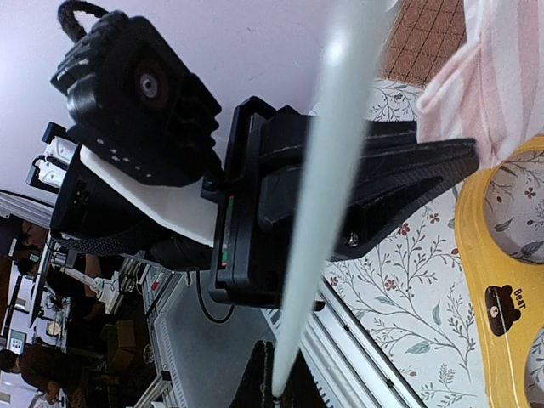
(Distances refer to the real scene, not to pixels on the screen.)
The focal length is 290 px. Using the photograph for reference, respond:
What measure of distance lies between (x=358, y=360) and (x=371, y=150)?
340 millimetres

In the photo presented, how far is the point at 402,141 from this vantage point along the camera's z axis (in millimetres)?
91

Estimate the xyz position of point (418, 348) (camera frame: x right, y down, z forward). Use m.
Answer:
(0.173, 0.175, 0.286)

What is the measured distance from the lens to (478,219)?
0.257 meters

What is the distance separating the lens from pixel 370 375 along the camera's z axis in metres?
0.314

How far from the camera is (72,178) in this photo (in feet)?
0.416

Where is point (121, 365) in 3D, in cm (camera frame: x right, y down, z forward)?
(-155.5, 166.0, 236.0)

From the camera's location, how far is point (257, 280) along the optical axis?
102 millimetres

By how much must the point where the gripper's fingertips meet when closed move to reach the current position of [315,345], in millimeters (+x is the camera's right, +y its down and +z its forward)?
(62, 160, 298)

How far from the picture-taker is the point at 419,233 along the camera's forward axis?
13.62 inches

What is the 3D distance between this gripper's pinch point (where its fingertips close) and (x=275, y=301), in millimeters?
23

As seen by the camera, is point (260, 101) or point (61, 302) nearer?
point (260, 101)

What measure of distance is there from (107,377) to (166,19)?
3043mm

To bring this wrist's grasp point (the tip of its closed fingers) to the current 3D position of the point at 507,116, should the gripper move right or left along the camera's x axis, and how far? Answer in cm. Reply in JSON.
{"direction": "right", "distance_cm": 7.2}

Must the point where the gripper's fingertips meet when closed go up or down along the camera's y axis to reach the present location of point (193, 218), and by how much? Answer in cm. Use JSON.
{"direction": "up", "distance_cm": 4.6}

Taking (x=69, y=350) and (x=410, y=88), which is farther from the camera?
(x=69, y=350)

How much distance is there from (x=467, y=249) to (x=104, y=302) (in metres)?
1.360

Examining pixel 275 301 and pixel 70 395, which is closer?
pixel 275 301

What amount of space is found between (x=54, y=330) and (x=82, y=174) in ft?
14.069

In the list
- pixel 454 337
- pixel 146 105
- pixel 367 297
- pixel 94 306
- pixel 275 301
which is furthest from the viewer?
pixel 94 306

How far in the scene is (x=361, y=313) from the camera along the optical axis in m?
0.362

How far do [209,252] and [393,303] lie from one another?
0.276m

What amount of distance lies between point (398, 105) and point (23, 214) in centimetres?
82.5

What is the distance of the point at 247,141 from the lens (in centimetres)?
13.6

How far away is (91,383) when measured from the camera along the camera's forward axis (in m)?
1.884

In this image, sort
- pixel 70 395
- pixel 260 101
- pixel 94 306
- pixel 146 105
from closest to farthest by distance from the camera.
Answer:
pixel 146 105 → pixel 260 101 → pixel 70 395 → pixel 94 306

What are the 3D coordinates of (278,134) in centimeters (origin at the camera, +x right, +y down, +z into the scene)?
(0.2, -2.7, 11.5)
